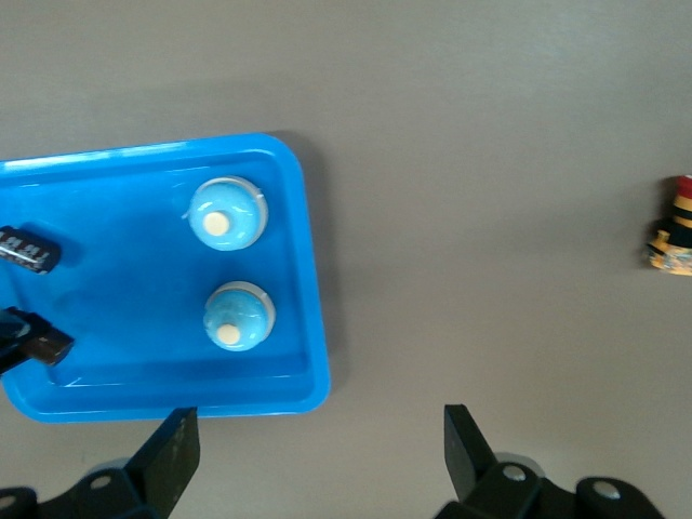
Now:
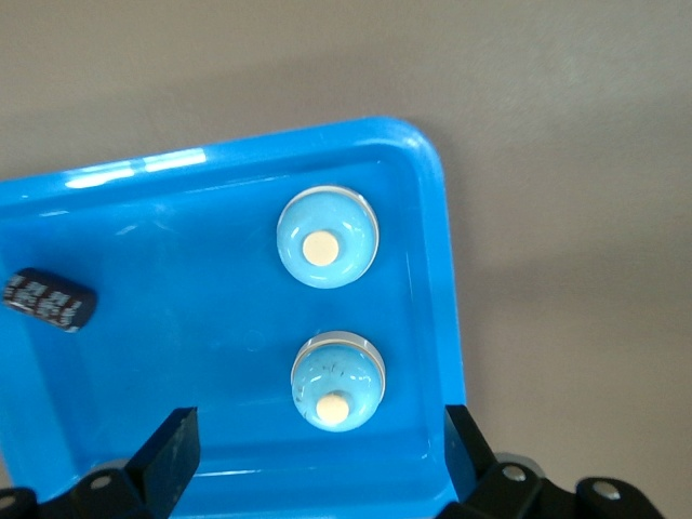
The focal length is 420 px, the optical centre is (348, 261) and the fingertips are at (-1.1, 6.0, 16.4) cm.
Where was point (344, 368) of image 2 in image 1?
[237, 307]
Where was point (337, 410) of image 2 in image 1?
[231, 335]
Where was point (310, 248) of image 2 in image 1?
[209, 223]
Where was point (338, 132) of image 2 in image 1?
[230, 142]
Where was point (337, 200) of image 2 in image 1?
[231, 190]
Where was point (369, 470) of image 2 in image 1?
[263, 381]
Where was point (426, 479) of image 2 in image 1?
[301, 388]
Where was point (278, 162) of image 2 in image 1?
[190, 160]
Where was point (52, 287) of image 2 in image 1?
[26, 241]
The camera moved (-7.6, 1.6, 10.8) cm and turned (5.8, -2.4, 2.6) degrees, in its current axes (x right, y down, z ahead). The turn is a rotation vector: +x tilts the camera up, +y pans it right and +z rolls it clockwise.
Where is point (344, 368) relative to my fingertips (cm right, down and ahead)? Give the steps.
Same point in image 1: (237, 307)
Lens distortion: small
Without the rotation = (237, 307) rotated by (-5.8, 2.4, -2.6) degrees = (257, 355)
Shift in x = 257 − 344 = -87 px
Pixels from centre = 257 − 348 = -91 px
Depth = (focal length × move right − pixels from centre × move ahead) ÷ shift = (420 × (-7.6) − (-91) × 10.8) ÷ (-87) = (-3192 − (-982.8)) ÷ (-87) = -2209.2 ÷ (-87) = 25.4 cm
Right of the camera = (x − centre x) × depth ÷ focal length = (344 − 348) × 25.4 ÷ 420 = -0.2 cm
Down from the camera = (y − centre y) × depth ÷ focal length = (368 − 261) × 25.4 ÷ 420 = 6.5 cm
Offset = (right, down, depth) − fingertips = (-0.2, 6.5, 25.4) − (-1.1, 6.0, 16.4) = (0.9, 0.5, 9.0) cm
Between the fingers? no
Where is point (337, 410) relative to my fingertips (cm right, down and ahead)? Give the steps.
Same point in image 1: (231, 335)
Lens distortion: small
Without the rotation = (231, 335) rotated by (-5.8, 2.4, -2.6) degrees = (252, 384)
Shift in x = 252 − 337 = -85 px
Pixels from centre = 252 − 348 = -96 px
Depth = (focal length × move right − pixels from centre × move ahead) ÷ shift = (420 × (-7.6) − (-96) × 10.8) ÷ (-85) = (-3192 − (-1036.8)) ÷ (-85) = -2155.2 ÷ (-85) = 25.4 cm
Right of the camera = (x − centre x) × depth ÷ focal length = (337 − 348) × 25.4 ÷ 420 = -0.7 cm
Down from the camera = (y − centre y) × depth ÷ focal length = (410 − 261) × 25.4 ÷ 420 = 9.0 cm
Offset = (right, down, depth) − fingertips = (-0.7, 9.0, 25.4) − (-1.1, 6.0, 16.4) = (0.4, 3.0, 9.0) cm
Between the fingers? no
